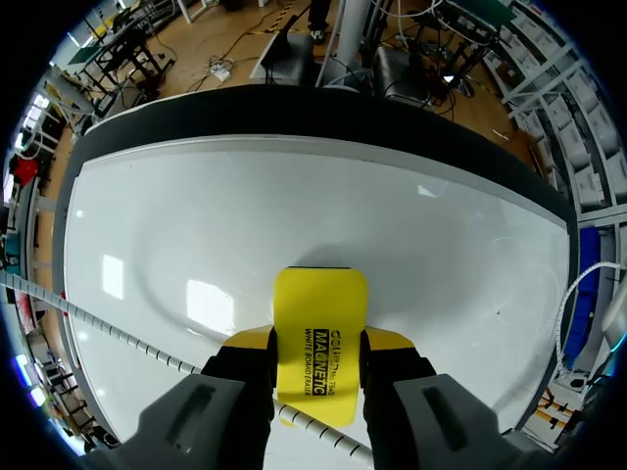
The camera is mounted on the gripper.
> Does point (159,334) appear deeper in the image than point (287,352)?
Yes.
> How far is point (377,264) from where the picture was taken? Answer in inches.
Roughly 5.7 inches.
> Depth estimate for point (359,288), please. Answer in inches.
Roughly 3.7 inches.
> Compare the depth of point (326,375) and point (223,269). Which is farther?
Point (223,269).
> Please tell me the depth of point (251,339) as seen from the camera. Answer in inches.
Roughly 3.1 inches.
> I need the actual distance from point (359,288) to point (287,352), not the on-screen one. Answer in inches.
Roughly 1.9 inches.
